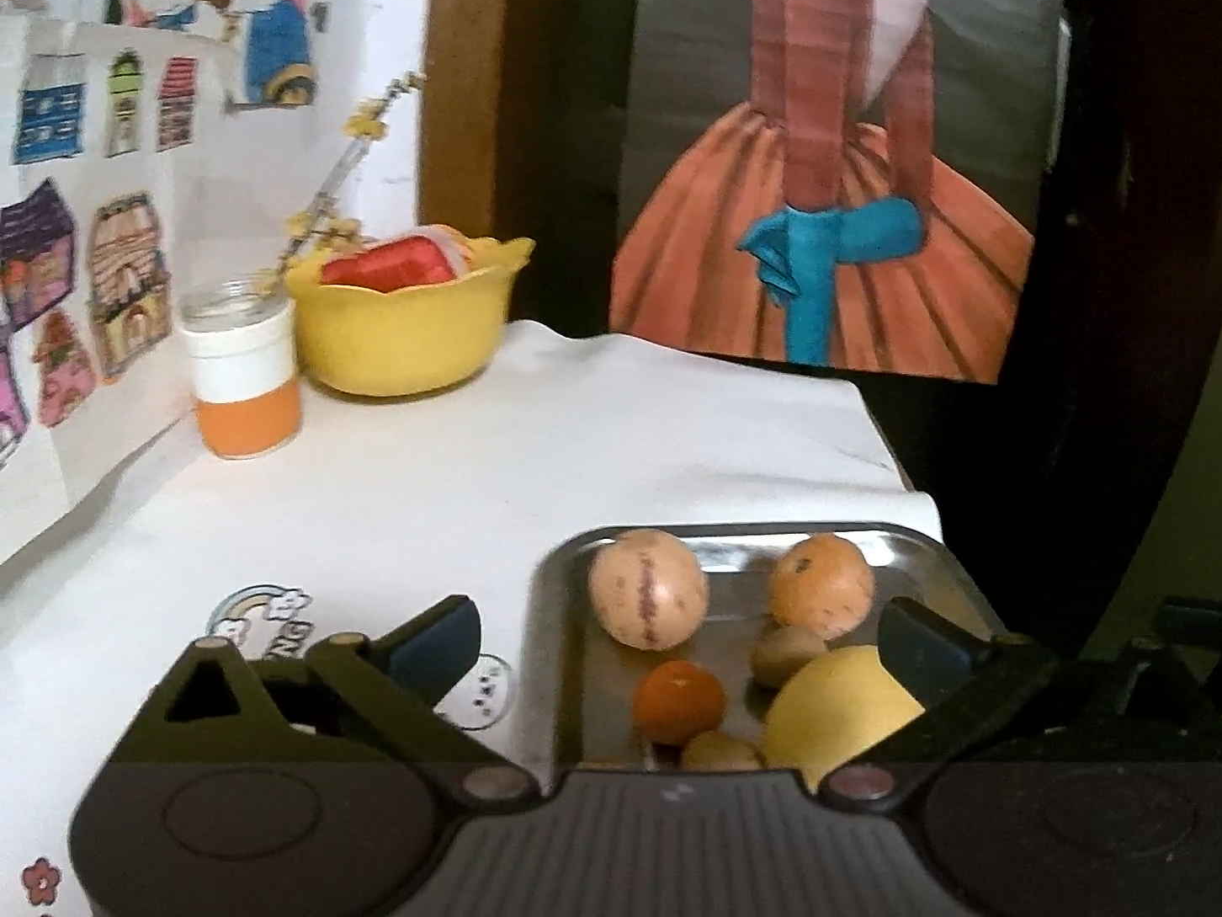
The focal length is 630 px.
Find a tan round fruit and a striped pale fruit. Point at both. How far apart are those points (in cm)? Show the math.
Tan round fruit: at (822, 583), depth ≈ 24.7 cm
Striped pale fruit: at (648, 596), depth ≈ 23.8 cm
Gap across the image ≈ 7.1 cm
Depth gap = 24.7 - 23.8 = 0.9 cm
Total distance = √(gap across the image² + depth gap²) = √(7.1² + 0.9²) = 7.2 cm
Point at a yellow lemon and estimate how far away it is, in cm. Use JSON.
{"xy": [842, 708], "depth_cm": 17.3}
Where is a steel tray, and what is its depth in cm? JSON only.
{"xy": [740, 535], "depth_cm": 31.2}
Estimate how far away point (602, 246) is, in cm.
78.0
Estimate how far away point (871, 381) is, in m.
0.88
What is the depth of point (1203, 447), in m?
0.56
